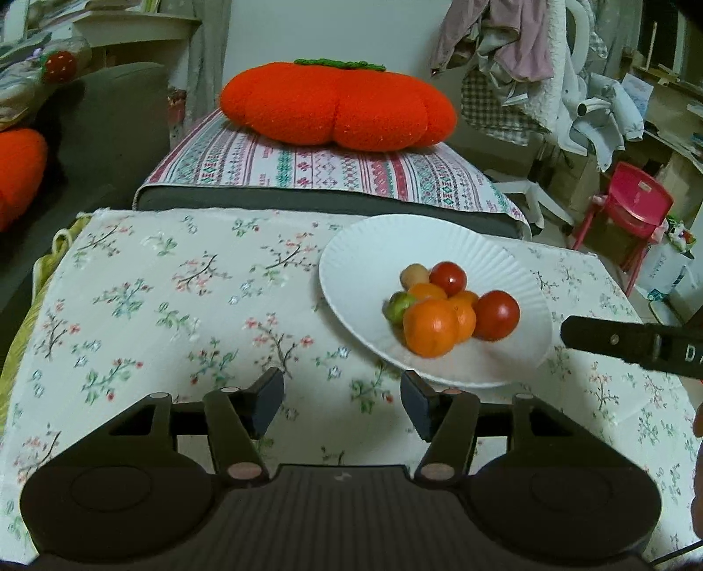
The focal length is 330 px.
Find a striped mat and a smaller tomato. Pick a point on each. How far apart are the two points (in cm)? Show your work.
Striped mat: pixel (308, 169), depth ≈ 38.2 cm
Smaller tomato: pixel (447, 278), depth ≈ 28.4 cm
Difference in the image plane ≈ 19.7 cm
Depth difference = 38.2 - 28.4 = 9.8 cm
Straight-line distance = √(difference in the image plane² + depth difference²) = √(19.7² + 9.8²) = 22.0 cm
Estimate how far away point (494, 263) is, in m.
0.317
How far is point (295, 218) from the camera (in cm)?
35.8
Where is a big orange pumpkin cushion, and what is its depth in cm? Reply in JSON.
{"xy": [338, 106], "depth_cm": 34.6}
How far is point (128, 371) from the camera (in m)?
0.201
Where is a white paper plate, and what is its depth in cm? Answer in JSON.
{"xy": [374, 251], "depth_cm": 31.3}
